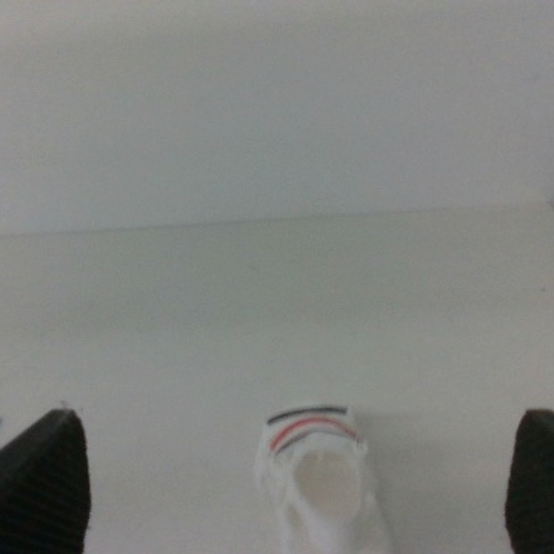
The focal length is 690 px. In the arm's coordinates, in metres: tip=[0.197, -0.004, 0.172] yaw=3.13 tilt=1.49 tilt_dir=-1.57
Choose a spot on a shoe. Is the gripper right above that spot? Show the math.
Shoe: pixel (317, 465)
Spot straight below the gripper: below the image
Offset right in the image: about 0.007 m
Offset up in the image: about 0.147 m
Image right, in the arm's axes = (cos(yaw), sin(yaw)) = (cos(3.13), sin(3.13)) = (-1.000, 0.012)
Image up, in the arm's axes = (-sin(yaw), cos(yaw)) = (-0.012, -1.000)
Move = offset right * image right + offset up * image up = 0.007 * (-1.000, 0.012) + 0.147 * (-0.012, -1.000) = (-0.009, -0.147) m
Goal = tip + move = (0.197, -0.004) + (-0.009, -0.147) = (0.188, -0.151) m
Length of the move = sqrt((-0.009)^2 + (-0.147)^2) = 0.147 m
Lined up (within 0.02 m)? 0.147 >= 0.02, so no
